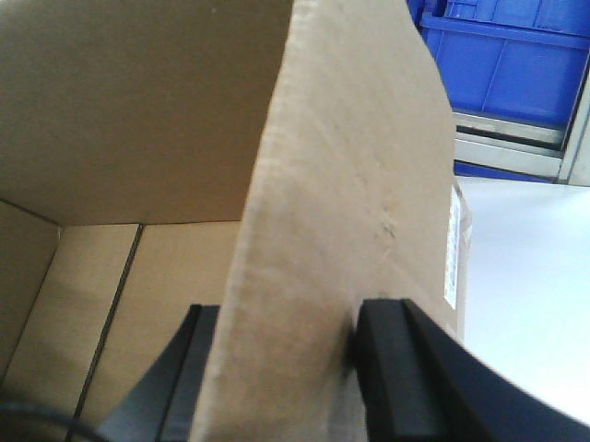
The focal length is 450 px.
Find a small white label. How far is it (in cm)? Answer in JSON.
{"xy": [454, 238], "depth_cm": 24.0}
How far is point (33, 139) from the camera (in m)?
0.311
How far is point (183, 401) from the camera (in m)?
0.074
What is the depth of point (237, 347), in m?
0.073
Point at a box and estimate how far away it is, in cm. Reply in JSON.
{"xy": [152, 114], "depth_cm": 21.8}
